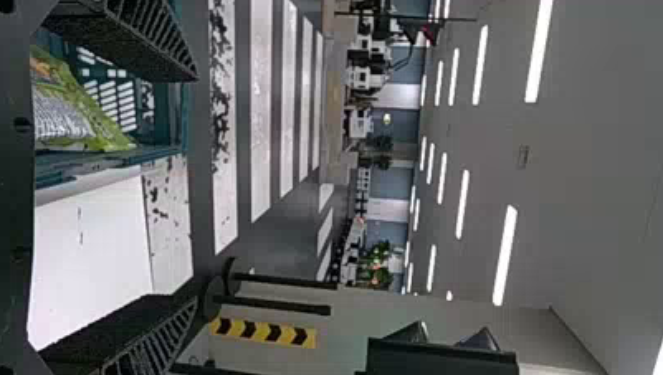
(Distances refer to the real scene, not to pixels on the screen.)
A straight line from pixel (336, 301) to pixel (566, 327) would be 178 cm long.
A straight line from pixel (627, 210) to pixel (425, 104) would be 1101 cm long.
A straight line from pixel (293, 166) to pixel (194, 103) would be 255 cm long.
The camera is separated from pixel (425, 104) by 1264 cm.
Of pixel (336, 301) and pixel (627, 210), the more distant from the viewpoint is pixel (336, 301).
Between pixel (574, 319) and pixel (194, 103), the lens is nearest to pixel (194, 103).
Looking through the camera, pixel (566, 327) is about 270 cm away.
